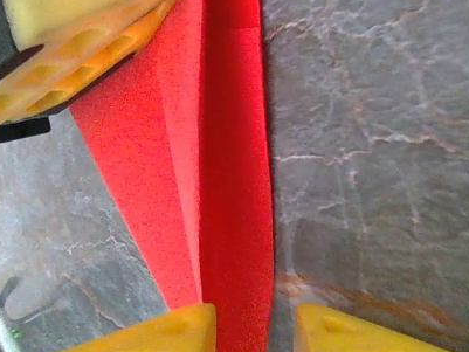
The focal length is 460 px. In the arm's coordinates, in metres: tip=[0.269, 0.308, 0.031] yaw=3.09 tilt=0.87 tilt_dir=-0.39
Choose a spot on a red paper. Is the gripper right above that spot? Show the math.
Red paper: pixel (173, 128)
Where the gripper would land: (302, 302)
Gap right in the picture ≈ -0.039 m
Gap up in the picture ≈ 0.036 m
Picture right, in the arm's axes = (cos(yaw), sin(yaw)) = (cos(3.09), sin(3.09)) = (-0.999, 0.052)
Picture up, in the arm's axes = (-sin(yaw), cos(yaw)) = (-0.052, -0.999)
Move = gap right · picture right + gap up · picture up = -0.039 · (-0.999, 0.052) + 0.036 · (-0.052, -0.999) = (0.037, -0.038) m
Goal = tip + move = (0.269, 0.308) + (0.037, -0.038) = (0.306, 0.270) m
Distance to move = √(0.037² + (-0.038)²) = 0.053 m
Lined up (within 0.02 m)? 0.053 ≥ 0.02, so no
